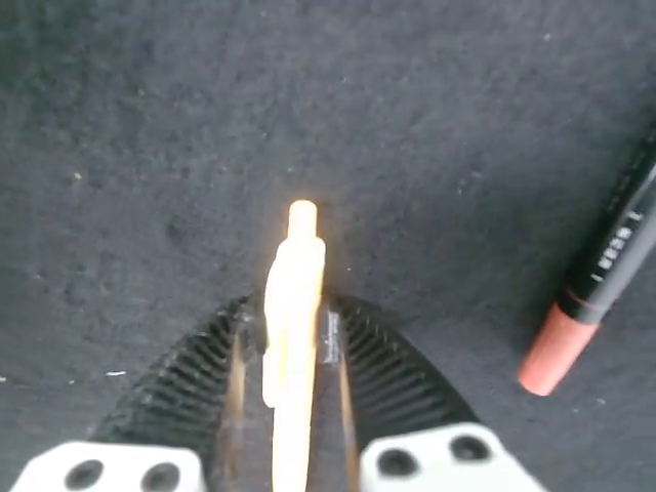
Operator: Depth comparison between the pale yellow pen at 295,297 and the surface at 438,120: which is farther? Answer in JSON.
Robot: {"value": "pale yellow pen at 295,297"}
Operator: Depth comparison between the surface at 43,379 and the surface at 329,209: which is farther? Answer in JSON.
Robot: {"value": "surface at 43,379"}
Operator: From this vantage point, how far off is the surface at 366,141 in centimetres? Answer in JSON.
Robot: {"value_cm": 10.7}
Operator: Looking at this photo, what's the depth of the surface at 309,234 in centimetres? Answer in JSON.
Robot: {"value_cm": 12.1}
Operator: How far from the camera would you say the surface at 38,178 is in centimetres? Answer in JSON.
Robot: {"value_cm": 12.1}
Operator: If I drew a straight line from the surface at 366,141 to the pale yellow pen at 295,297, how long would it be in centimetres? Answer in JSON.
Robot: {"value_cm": 4.5}
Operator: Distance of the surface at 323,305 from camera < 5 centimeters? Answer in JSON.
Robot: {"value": false}
